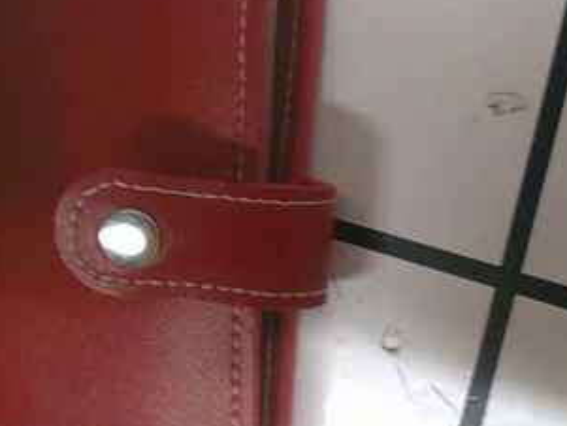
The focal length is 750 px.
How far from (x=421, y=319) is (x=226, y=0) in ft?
0.218

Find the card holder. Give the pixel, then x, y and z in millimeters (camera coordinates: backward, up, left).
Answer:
(119,206), at (-122, 1, 26)

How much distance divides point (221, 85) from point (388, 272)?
0.046 m

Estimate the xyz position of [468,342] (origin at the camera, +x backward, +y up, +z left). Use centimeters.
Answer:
(-13.3, -2.3, -3.4)

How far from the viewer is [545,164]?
12.3cm

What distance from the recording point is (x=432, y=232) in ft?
0.440

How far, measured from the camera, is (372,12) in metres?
0.136

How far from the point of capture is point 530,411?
0.128 meters

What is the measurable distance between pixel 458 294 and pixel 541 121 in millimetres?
34

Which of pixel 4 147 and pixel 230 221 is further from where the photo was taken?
pixel 4 147

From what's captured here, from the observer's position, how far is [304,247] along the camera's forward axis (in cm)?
12.5

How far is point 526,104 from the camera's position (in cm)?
12.4

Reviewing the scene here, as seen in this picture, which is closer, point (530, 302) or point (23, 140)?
point (530, 302)

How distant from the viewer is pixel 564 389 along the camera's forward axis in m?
0.125

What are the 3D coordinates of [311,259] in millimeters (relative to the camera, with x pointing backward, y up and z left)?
(-127, -8, -5)

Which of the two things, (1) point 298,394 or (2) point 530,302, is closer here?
(2) point 530,302

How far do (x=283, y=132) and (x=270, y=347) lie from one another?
40mm

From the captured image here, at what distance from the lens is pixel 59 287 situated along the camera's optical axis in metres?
0.151
